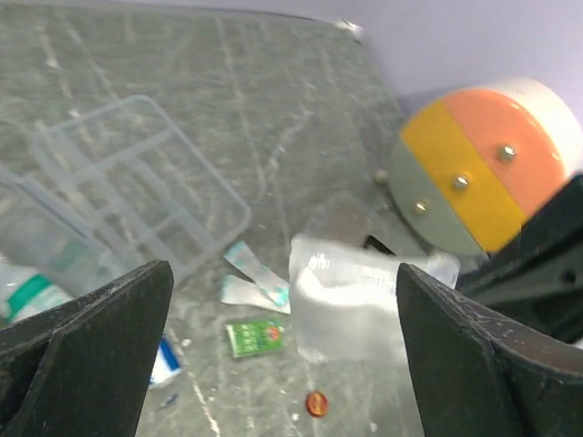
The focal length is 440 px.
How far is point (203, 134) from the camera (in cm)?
58.0
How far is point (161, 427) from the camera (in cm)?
39.5
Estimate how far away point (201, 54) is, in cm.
64.7
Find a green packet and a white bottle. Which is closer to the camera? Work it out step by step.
Green packet: at (252, 338), depth ≈ 46.0 cm
White bottle: at (20, 293), depth ≈ 34.4 cm
Compare the depths: 34.4 < 46.0
Answer: white bottle
